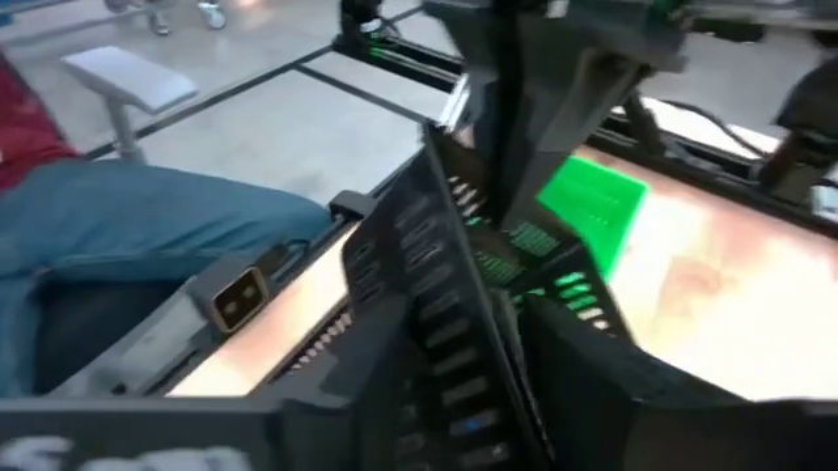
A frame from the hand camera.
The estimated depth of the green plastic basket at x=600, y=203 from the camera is 39.9 centimetres.
